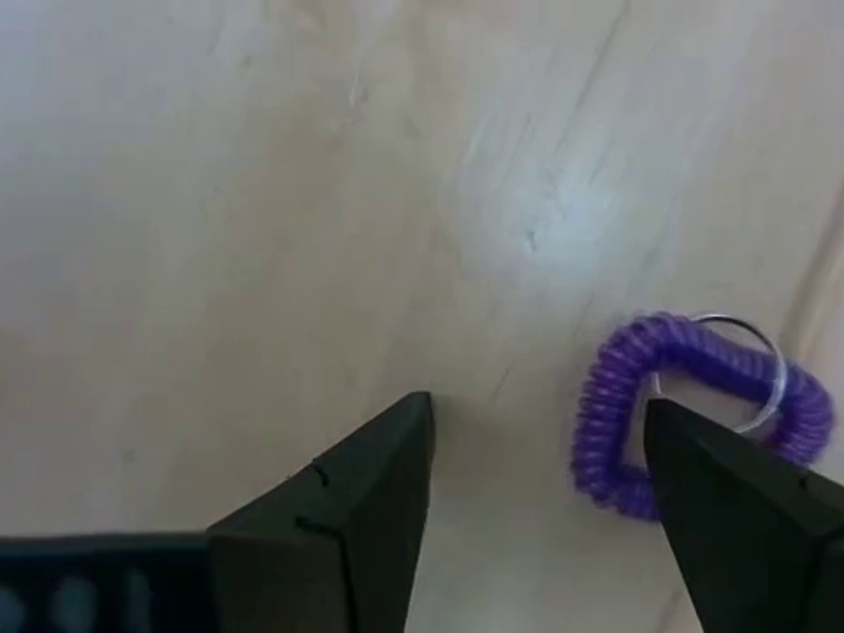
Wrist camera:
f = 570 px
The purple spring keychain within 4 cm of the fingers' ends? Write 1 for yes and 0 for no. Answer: 1
